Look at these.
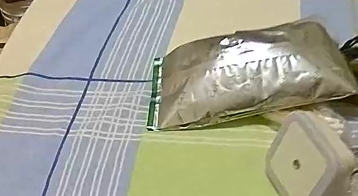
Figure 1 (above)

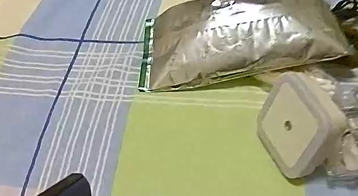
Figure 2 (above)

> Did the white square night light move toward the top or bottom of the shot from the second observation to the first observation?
bottom
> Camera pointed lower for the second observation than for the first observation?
yes
